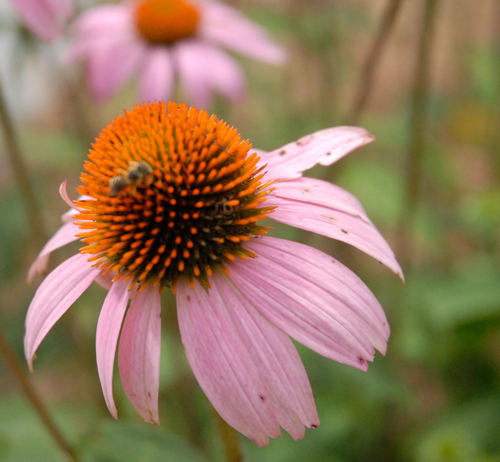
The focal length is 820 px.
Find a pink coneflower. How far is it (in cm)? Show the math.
Location: (216, 264)
Endpoints: (81, 177), (366, 363)
Size in pixels = √((366 − 81)² + (363 − 177)²) = 340 px
True size ≈ 5.9 cm
Distance = focal length × true size / size in pixels = 820 × 5.9 / 340 = 14.2 cm
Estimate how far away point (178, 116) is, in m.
0.152
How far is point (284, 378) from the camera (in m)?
0.131
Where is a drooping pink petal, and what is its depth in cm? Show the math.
Location: (224, 363)
Endpoints: (179, 279), (266, 444)
Size in pixels = √((266 − 179)² + (444 − 279)²) = 187 px
True size ≈ 3.0 cm
Distance = focal length × true size / size in pixels = 820 × 3.0 / 187 = 13.2 cm
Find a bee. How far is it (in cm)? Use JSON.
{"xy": [131, 178], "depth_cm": 13.9}
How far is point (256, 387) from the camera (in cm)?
13.0
